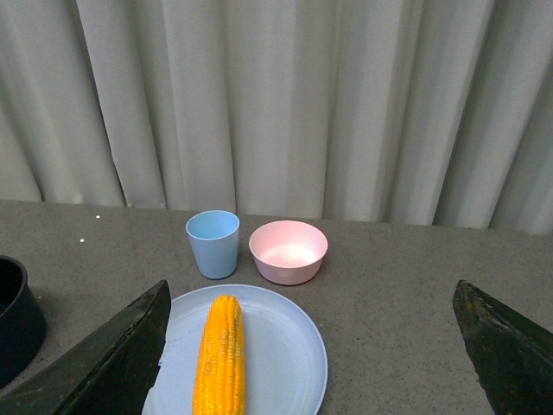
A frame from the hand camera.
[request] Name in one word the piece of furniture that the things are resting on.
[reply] Table
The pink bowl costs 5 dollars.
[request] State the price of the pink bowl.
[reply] 5 dollars
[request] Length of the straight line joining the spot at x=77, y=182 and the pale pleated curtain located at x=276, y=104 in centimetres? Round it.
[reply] 43 centimetres.
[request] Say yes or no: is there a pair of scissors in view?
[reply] No, there are no scissors.
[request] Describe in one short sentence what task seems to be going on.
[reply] A gripper seems to be reaching for the corn on the plate.
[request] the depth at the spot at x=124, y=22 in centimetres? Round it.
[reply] 51 centimetres.
